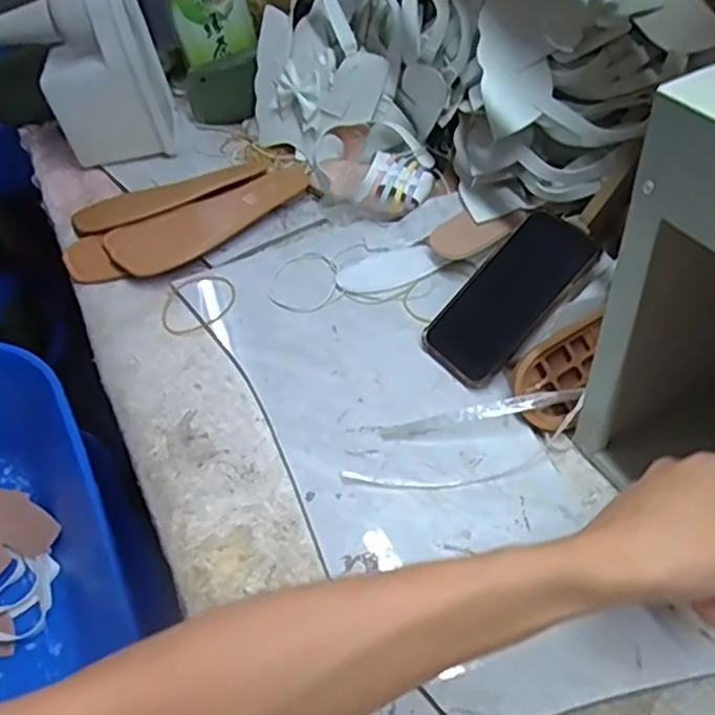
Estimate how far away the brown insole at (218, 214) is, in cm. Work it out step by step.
Edges: (111, 260), (307, 187)
Actual span across the line of sight ≈ 22.0 cm
Span in pixels = √((307 − 111)² + (260 − 187)²) = 209 px
Focal length ≈ 680 px
Distance from the camera = focal length × actual span / span in pixels = 680 × 22.0 / 209 = 71.6 cm
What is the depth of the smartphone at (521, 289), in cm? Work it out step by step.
Edges: (573, 224), (446, 369)
Actual span across the line of sight ≈ 15.8 cm
Span in pixels = √((573 − 446)² + (369 − 224)²) = 193 px
Distance from the camera = focal length × actual span / span in pixels = 680 × 15.8 / 193 = 55.7 cm
